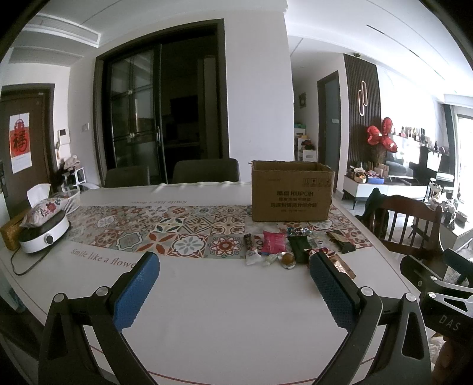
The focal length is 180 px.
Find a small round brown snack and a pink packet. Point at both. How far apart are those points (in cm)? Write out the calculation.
Small round brown snack: at (287, 259), depth ~ 34.8 cm
Pink packet: at (273, 241), depth ~ 39.5 cm
Gap across the image ~ 3.5 cm
Depth gap = 39.5 - 34.8 = 4.7 cm
Distance = sqrt(gap across the image**2 + depth gap**2) = sqrt(3.5**2 + 4.7**2) = 5.9 cm
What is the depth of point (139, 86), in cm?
146.7
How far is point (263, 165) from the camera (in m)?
0.594
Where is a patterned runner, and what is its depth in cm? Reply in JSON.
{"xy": [165, 231], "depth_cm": 49.1}
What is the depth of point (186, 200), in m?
0.712
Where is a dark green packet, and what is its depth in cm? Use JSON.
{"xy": [299, 248], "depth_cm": 37.6}
